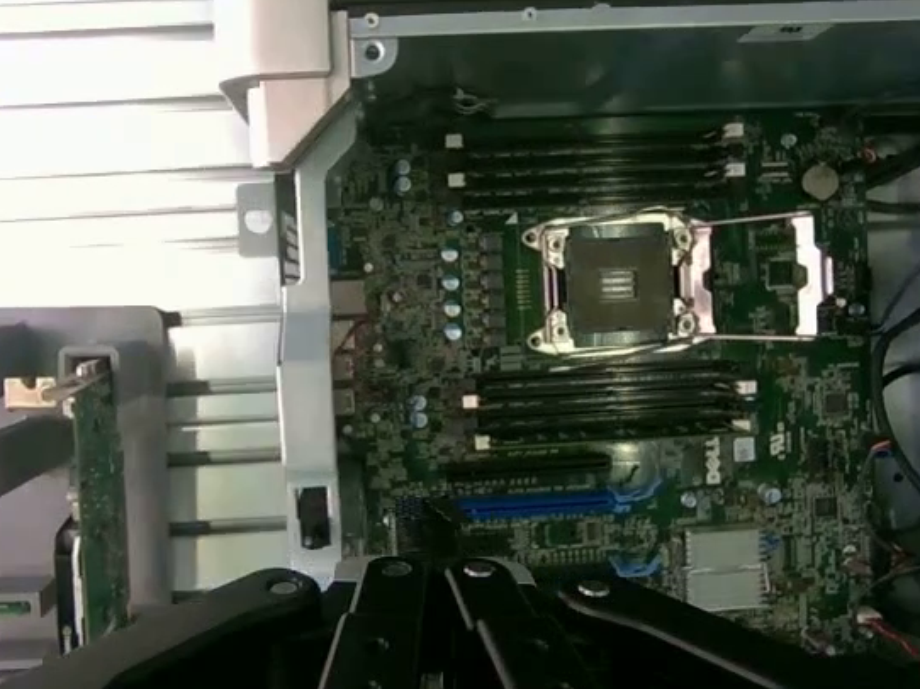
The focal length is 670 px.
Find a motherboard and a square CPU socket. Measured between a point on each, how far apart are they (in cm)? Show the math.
Motherboard: pixel (601, 321), depth ≈ 36.1 cm
Square CPU socket: pixel (620, 272), depth ≈ 36.1 cm
Offset across the image ≈ 2.8 cm
Depth offset = 36.1 − 36.1 = 0.0 cm
Straight-line distance = √(offset across the image² + depth offset²) = √(2.8² + 0.0²) = 2.8 cm
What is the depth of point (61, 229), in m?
0.372
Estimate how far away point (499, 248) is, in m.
0.355
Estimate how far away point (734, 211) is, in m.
0.361
